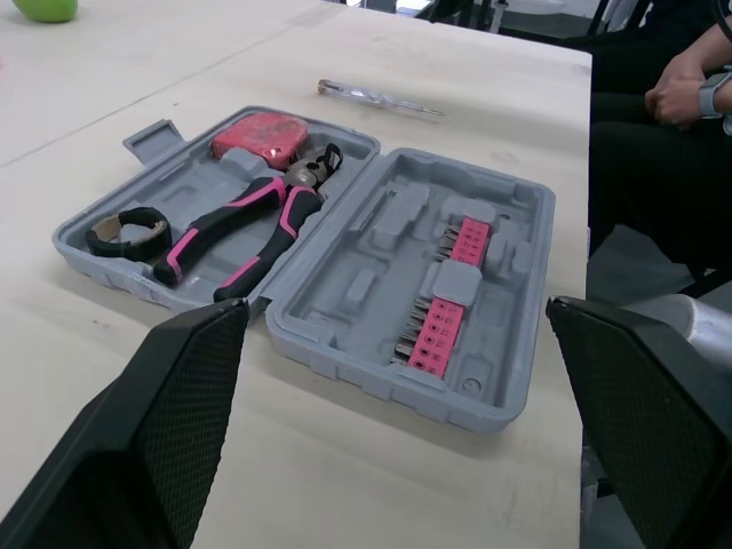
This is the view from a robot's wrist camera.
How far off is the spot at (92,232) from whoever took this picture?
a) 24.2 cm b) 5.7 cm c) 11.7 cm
a
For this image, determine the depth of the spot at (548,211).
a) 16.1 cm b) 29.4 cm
b
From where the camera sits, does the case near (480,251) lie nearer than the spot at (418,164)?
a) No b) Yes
b
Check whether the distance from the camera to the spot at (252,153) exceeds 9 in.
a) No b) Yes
b
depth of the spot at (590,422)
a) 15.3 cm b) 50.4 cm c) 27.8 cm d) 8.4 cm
d
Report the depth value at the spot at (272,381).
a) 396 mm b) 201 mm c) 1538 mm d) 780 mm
b
